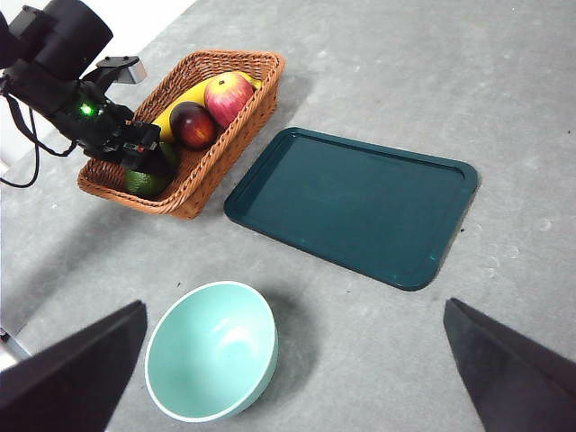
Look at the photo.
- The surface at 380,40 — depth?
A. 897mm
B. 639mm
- B
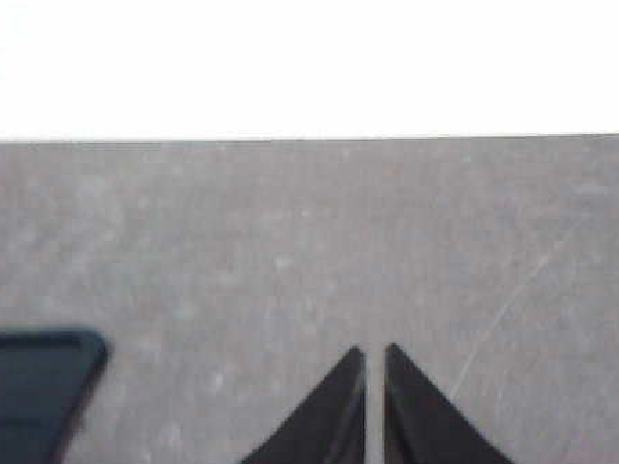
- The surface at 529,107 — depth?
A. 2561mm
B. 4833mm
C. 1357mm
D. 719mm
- D
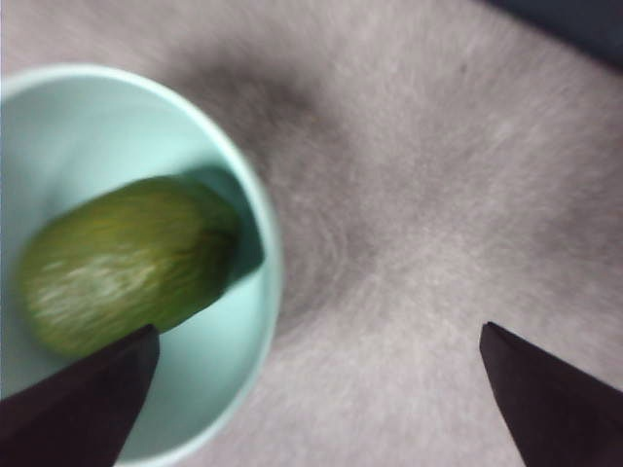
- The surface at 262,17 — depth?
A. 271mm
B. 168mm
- B
